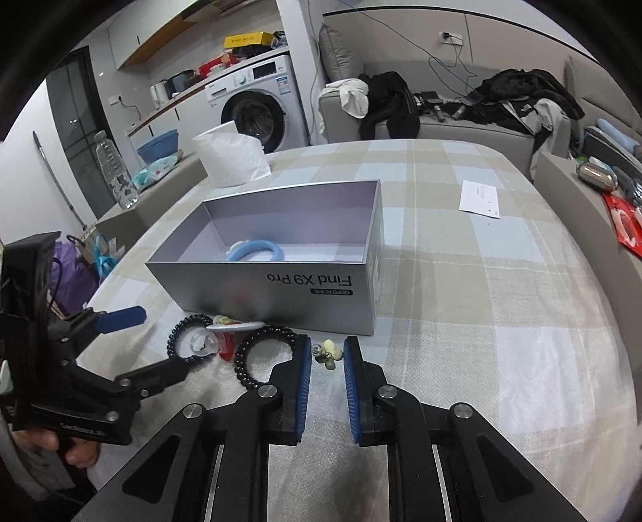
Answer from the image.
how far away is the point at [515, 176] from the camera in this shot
The depth is 281 mm.
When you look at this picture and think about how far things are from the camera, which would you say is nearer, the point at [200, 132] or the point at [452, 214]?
The point at [452, 214], it seems.
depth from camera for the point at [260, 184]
I'd say 393 mm.
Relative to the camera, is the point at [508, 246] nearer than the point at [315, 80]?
Yes
